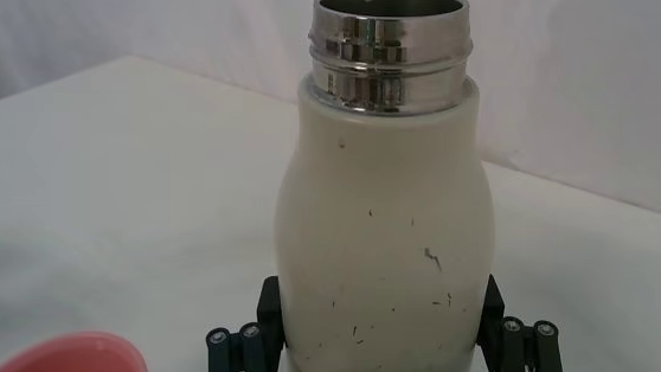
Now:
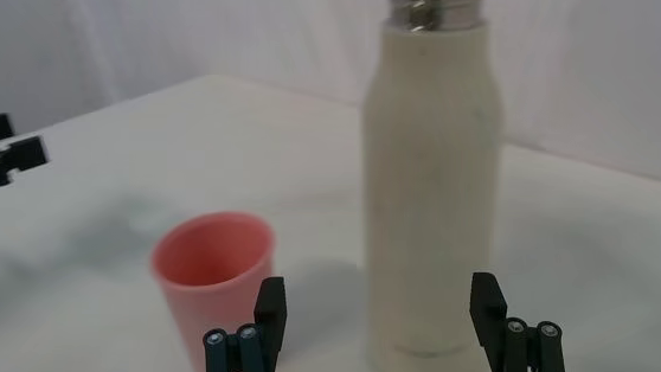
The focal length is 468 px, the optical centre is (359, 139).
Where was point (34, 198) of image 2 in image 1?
out of view
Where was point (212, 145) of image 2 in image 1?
[118, 157]
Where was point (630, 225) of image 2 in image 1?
[619, 281]
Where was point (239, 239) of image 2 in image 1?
out of view
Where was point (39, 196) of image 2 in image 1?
out of view
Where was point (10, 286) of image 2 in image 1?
out of view
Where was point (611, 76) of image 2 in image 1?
[600, 93]
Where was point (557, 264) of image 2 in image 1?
hidden
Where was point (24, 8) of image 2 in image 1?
out of view
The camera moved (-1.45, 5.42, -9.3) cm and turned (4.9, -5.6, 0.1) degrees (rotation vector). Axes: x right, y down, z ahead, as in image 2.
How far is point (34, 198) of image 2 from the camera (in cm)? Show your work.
Same point in image 1: out of view, so can't triangulate
Depth ≈ 49.4 cm
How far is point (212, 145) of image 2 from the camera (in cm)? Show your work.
Same point in image 1: (118, 157)
Lens distortion: small
With the camera's turn undone = (118, 157) rotated by (-4.9, 5.6, -0.1) degrees = (172, 196)
Parallax in y = 196 - 145 = 51 px
Pixels from centre = 196 - 139 = 57 px
Depth = (focal length × move down - pixels from centre × move ahead) / parallax = (468 × 5.42 - 57 × (-9.3)) / 51 = (2536.56 - (-530.1)) / 51 = 3066.66 / 51 = 60.1 cm
